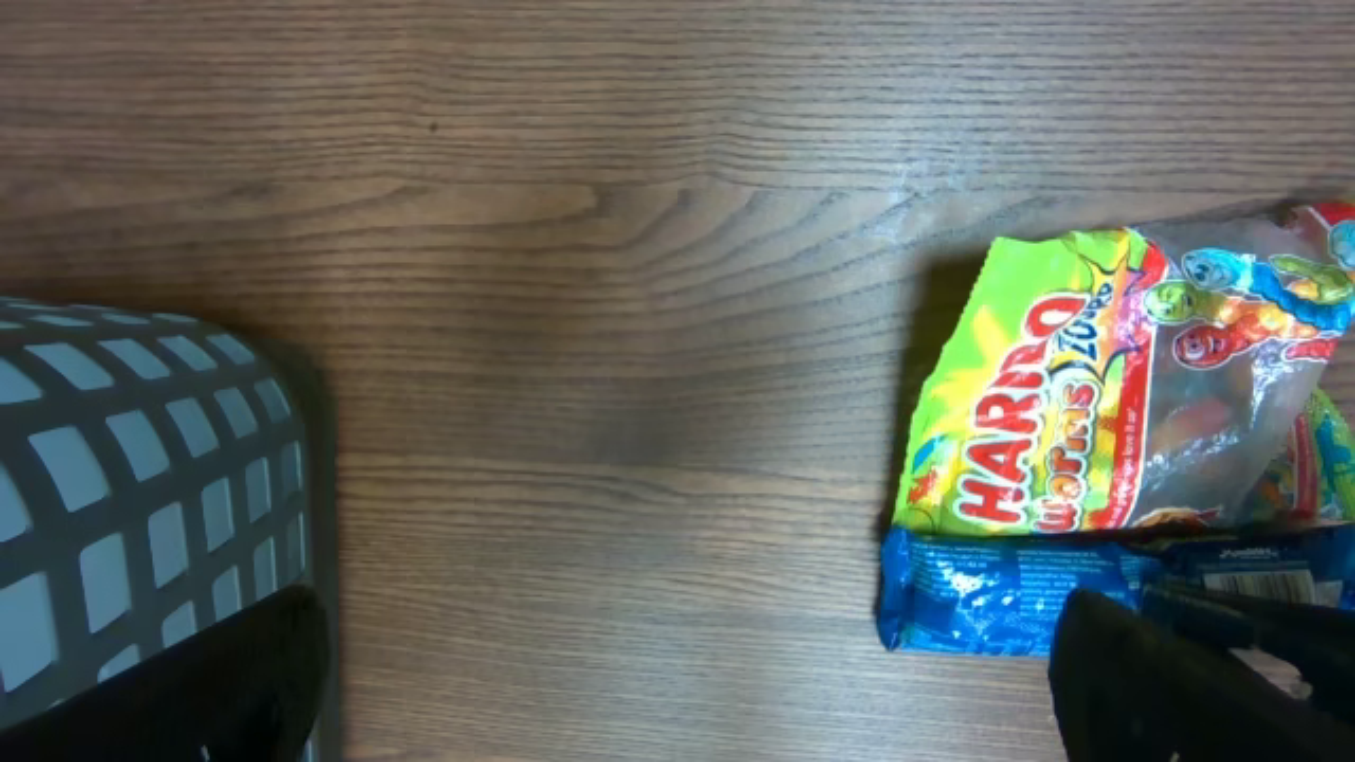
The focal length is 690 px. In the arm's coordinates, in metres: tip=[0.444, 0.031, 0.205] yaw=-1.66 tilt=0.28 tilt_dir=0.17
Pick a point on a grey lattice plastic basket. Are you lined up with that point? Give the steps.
Grey lattice plastic basket: pixel (153, 426)
Where the gripper would land: (713, 372)
Offset right in the picture ≈ -0.161 m
Offset up in the picture ≈ 0.001 m
Picture right, in the arm's axes = (cos(yaw), sin(yaw)) = (cos(-1.66), sin(-1.66)) = (-0.089, -0.996)
Picture up, in the arm's axes = (-sin(yaw), cos(yaw)) = (0.996, -0.089)
Move = offset right × picture right + offset up × picture up = -0.161 × (-0.089, -0.996) + 0.001 × (0.996, -0.089) = (0.015, 0.160) m
New position = tip + move = (0.444, 0.031) + (0.015, 0.160) = (0.459, 0.191) m
Distance to move = √(0.015² + 0.160²) = 0.161 m
Lined up (within 0.02 m)? 0.161 ≥ 0.02, so no
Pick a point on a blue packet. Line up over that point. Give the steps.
Blue packet: pixel (977, 591)
Where the gripper would land: (713, 372)
Offset right in the picture ≈ 0.110 m
Offset up in the picture ≈ -0.085 m
Picture right, in the arm's axes = (cos(yaw), sin(yaw)) = (cos(-1.66), sin(-1.66)) = (-0.089, -0.996)
Picture up, in the arm's axes = (-sin(yaw), cos(yaw)) = (0.996, -0.089)
Move = offset right × picture right + offset up × picture up = 0.110 × (-0.089, -0.996) + (-0.085) × (0.996, -0.089) = (-0.094, -0.102) m
New position = tip + move = (0.444, 0.031) + (-0.094, -0.102) = (0.350, -0.071) m
Distance to move = √((-0.094)² + (-0.102)²) = 0.139 m
Lined up already (within 0.02 m)? 0.139 ≥ 0.02, so no
